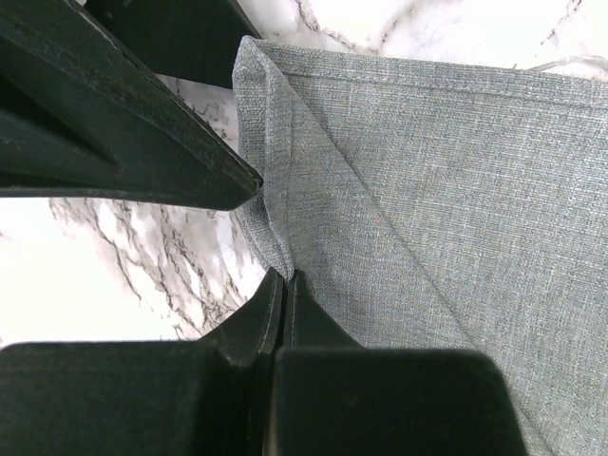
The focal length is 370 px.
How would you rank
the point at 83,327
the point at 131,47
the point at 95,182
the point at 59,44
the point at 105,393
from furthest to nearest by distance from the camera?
the point at 83,327 > the point at 131,47 > the point at 95,182 > the point at 59,44 > the point at 105,393

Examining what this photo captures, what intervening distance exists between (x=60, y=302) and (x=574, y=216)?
0.932 feet

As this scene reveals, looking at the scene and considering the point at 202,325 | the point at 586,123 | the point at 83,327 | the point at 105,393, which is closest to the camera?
the point at 105,393

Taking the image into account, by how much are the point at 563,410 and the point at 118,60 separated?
19.3 cm

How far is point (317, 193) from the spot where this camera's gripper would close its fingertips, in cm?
3.9

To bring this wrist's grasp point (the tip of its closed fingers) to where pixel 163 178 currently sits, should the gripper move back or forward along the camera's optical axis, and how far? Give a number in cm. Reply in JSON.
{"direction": "back", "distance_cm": 5.4}

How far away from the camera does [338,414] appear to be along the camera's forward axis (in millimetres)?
30

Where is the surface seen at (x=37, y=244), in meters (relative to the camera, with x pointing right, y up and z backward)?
(-0.175, -0.008, -0.239)

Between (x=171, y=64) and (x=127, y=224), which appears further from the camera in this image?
(x=127, y=224)

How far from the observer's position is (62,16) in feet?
0.232

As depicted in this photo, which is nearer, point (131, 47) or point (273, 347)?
point (273, 347)

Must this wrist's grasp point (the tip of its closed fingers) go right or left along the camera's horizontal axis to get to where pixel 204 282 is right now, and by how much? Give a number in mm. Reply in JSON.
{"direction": "left", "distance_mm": 48}

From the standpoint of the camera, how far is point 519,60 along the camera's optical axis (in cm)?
14.1

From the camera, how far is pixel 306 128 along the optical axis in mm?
156

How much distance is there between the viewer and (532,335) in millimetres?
149

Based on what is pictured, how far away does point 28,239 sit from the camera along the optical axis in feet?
0.793

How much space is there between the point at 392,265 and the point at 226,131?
0.104 m

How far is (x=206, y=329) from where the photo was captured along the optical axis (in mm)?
203

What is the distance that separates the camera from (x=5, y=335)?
0.260 m

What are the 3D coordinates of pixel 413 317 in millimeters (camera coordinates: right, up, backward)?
(46, -37, -159)

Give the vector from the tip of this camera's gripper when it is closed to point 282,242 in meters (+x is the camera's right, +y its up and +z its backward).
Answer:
(-0.003, 0.015, 0.001)

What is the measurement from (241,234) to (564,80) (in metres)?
0.150

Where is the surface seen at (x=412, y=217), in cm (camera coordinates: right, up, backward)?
(4.5, 0.7, -15.8)

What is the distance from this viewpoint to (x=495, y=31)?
143 mm

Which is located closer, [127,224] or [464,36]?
[464,36]

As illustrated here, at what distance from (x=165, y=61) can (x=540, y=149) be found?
6.35 inches

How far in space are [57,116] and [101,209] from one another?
0.150m
